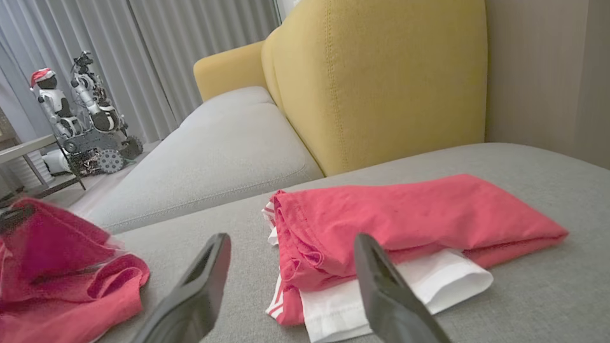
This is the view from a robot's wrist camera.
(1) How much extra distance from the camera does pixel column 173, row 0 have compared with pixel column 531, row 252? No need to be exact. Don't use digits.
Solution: Three hundred ten centimetres.
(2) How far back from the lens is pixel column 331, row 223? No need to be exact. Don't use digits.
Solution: Twenty-seven centimetres.
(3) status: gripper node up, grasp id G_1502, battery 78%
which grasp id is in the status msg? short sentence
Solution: The grasp id is G_1502.
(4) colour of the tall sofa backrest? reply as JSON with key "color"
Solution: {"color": "yellow"}
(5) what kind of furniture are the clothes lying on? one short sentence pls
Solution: They are lying on a sofa.
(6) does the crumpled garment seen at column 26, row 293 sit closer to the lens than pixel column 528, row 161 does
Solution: Yes.
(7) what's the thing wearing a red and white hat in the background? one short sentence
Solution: It is a robot.
